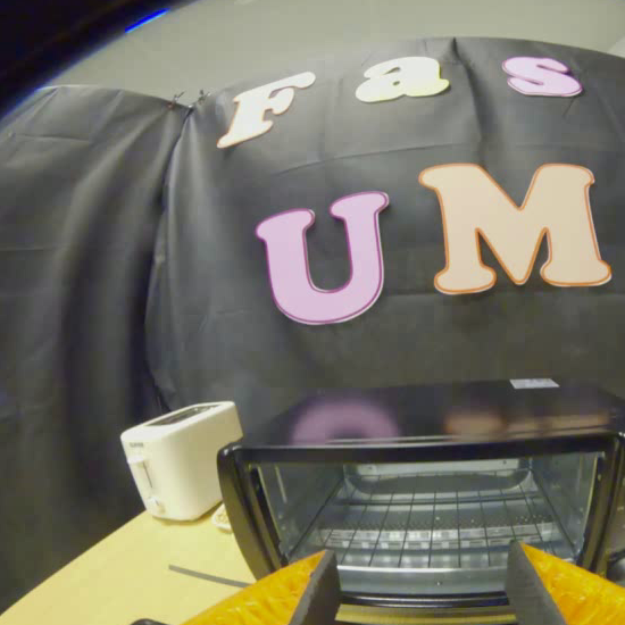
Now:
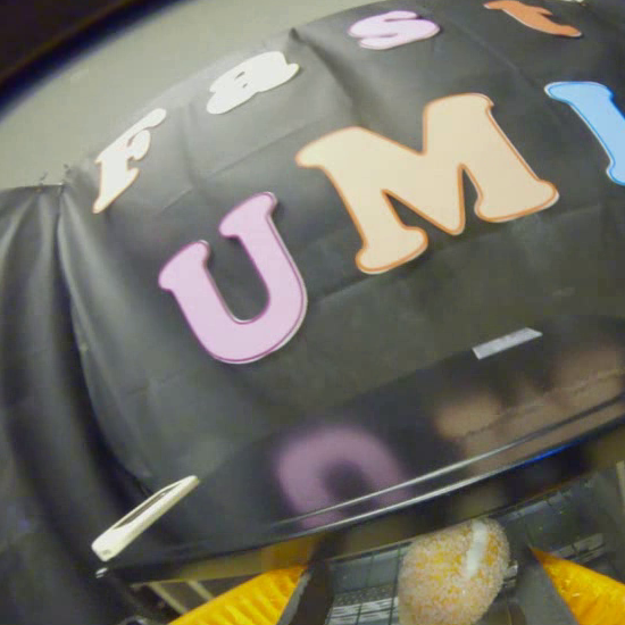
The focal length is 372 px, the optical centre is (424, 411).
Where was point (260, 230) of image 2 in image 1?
[365, 221]
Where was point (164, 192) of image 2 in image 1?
[290, 154]
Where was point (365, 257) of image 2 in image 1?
[442, 277]
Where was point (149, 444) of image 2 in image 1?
[187, 362]
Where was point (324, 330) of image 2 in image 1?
[383, 321]
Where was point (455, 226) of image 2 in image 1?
[520, 278]
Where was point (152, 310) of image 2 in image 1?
[238, 250]
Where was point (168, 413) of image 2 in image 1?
[215, 342]
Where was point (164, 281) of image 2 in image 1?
[261, 230]
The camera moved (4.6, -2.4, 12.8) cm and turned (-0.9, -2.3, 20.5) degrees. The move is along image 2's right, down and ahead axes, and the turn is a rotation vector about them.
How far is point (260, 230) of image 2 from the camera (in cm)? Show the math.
Same point in image 1: (365, 221)
Lens distortion: too large to triangulate
Depth by eye ≈ 52.8 cm
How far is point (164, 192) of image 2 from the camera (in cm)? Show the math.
Same point in image 1: (290, 154)
Lens distortion: too large to triangulate
Depth by eye ≈ 51.5 cm
